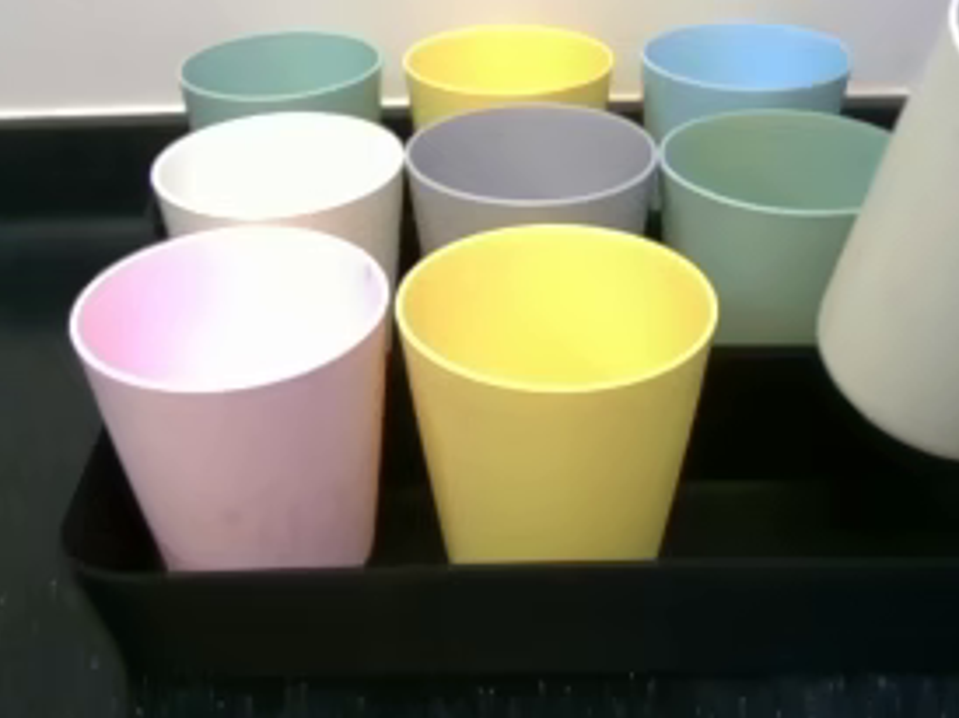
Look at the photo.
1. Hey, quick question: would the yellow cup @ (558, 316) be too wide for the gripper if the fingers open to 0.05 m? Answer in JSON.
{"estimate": true}
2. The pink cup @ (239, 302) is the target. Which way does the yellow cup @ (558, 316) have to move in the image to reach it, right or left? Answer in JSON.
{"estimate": "left"}
